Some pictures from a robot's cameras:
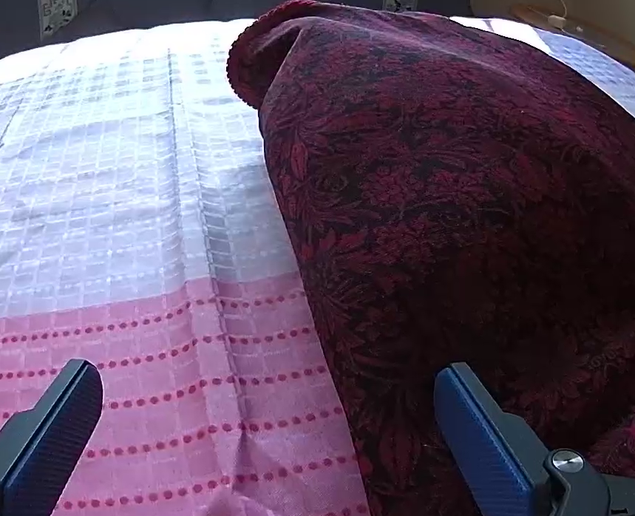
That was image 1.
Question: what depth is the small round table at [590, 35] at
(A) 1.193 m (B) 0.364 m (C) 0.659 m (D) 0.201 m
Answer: A

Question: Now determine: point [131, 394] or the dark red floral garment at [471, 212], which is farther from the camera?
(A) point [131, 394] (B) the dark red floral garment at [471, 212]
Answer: A

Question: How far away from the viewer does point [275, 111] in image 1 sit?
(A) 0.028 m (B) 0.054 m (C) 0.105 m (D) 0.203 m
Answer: D

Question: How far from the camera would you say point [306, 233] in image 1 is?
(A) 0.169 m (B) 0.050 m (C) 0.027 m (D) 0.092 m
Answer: A

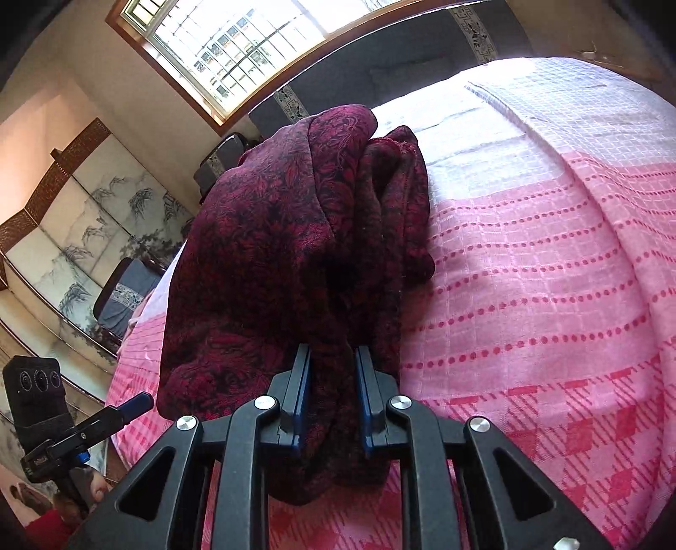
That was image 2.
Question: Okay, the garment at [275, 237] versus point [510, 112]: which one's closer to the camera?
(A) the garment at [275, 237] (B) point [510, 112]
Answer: A

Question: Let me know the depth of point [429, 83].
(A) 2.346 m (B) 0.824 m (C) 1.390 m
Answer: B

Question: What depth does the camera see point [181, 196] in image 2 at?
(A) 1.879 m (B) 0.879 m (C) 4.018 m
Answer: A

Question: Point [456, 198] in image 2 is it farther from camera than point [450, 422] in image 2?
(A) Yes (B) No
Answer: A

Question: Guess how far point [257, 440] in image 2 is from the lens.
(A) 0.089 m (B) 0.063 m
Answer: B

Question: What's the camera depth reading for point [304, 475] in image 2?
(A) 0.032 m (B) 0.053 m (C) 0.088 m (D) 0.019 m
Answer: C

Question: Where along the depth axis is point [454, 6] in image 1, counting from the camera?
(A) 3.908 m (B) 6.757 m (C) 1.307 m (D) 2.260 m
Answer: C

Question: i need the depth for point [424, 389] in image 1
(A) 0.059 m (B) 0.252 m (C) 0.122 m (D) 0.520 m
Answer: C

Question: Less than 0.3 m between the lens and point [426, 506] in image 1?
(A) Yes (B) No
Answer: A

